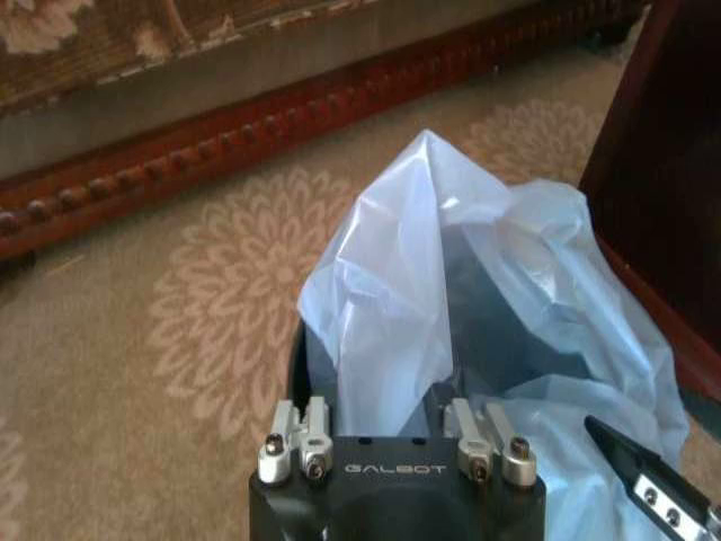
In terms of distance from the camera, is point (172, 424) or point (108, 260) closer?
point (172, 424)

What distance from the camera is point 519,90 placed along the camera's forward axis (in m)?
0.935

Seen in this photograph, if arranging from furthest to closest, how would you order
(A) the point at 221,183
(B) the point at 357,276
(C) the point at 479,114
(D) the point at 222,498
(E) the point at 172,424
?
(C) the point at 479,114 > (A) the point at 221,183 > (E) the point at 172,424 > (D) the point at 222,498 > (B) the point at 357,276

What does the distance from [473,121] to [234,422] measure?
2.323ft

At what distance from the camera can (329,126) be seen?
0.697 metres

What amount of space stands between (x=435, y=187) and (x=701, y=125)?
0.410 m

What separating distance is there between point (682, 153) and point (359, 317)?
487 millimetres

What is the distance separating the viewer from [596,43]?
1048 mm

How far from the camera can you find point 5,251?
1.766 ft

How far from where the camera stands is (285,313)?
588 mm

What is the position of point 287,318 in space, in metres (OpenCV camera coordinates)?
(-0.125, 0.052, 0.584)

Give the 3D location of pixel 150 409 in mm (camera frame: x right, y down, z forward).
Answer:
(-304, 142, 510)

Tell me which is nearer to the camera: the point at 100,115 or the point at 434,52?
the point at 100,115

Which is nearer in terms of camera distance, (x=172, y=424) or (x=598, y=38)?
(x=172, y=424)

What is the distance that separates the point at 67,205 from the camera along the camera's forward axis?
1.789ft

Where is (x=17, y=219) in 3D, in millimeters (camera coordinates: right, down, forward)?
(-504, -60, 525)

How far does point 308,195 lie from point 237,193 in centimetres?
14.0

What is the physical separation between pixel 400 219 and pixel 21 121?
0.546 meters

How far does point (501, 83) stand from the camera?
0.947 meters

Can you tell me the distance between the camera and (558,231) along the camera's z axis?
25.7 centimetres

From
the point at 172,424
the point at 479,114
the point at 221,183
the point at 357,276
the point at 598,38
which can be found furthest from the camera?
the point at 598,38

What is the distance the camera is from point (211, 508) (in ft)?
1.474

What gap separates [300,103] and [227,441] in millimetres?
433
